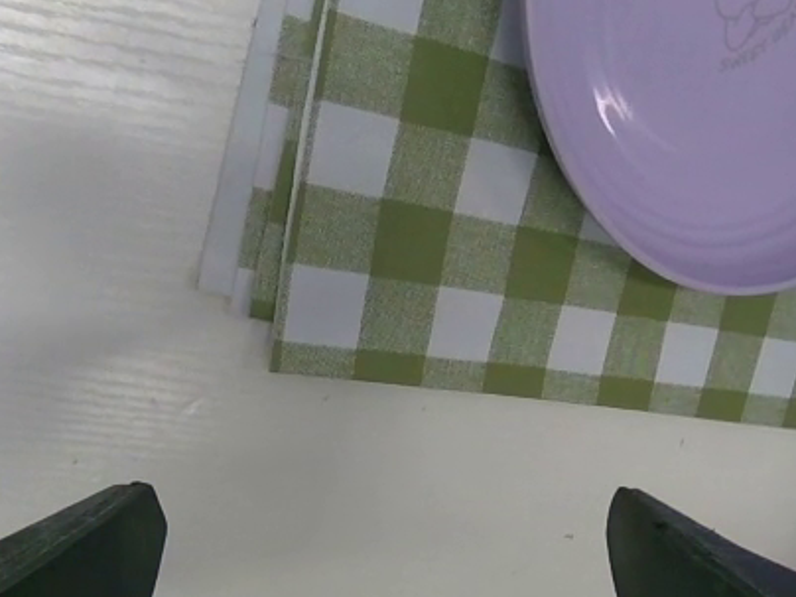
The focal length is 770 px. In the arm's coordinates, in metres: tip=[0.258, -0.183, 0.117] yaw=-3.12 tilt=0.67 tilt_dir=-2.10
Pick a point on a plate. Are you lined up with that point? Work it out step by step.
Plate: at (753, 95)
Spot straight below the gripper: (268, 365)
Gap right in the picture ≈ 0.178 m
Gap up in the picture ≈ 0.082 m
Picture right, in the arm's axes = (cos(yaw), sin(yaw)) = (cos(-3.12), sin(-3.12)) = (-1.000, -0.022)
Picture up, in the arm's axes = (-sin(yaw), cos(yaw)) = (0.022, -1.000)
Move = gap right × picture right + gap up × picture up = 0.178 × (-1.000, -0.022) + 0.082 × (0.022, -1.000) = (-0.176, -0.086) m
Target = tip + move = (0.258, -0.183) + (-0.176, -0.086) = (0.082, -0.269) m
Length of the move = √((-0.176)² + (-0.086)²) = 0.196 m
Lined up (within 0.02 m)? 0.196 ≥ 0.02, so no
